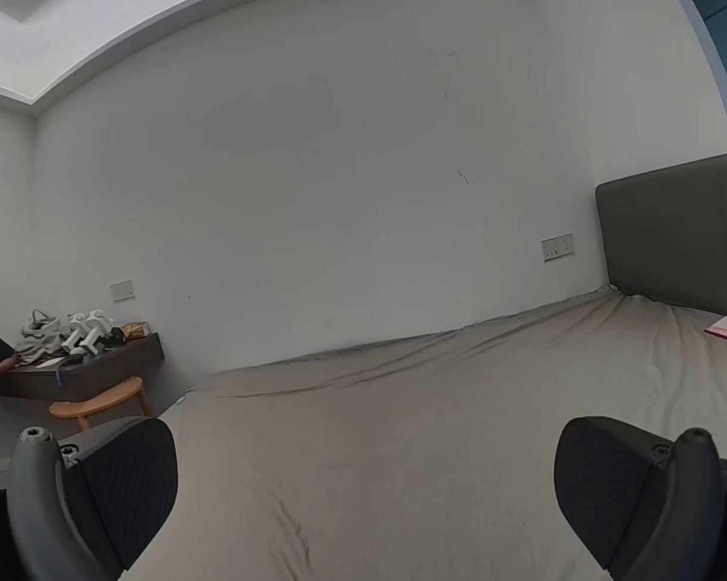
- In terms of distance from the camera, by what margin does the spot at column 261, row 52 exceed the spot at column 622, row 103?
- Close to 34.7 centimetres.
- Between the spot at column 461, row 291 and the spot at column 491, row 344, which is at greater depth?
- Probably the spot at column 461, row 291.
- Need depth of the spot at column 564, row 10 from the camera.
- It's about 101.3 centimetres away.
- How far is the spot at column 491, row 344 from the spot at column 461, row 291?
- roughly 33.0 centimetres
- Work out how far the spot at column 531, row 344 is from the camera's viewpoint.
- The spot at column 531, row 344 sits about 107.8 centimetres away.
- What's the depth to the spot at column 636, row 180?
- Its depth is about 99.2 centimetres.
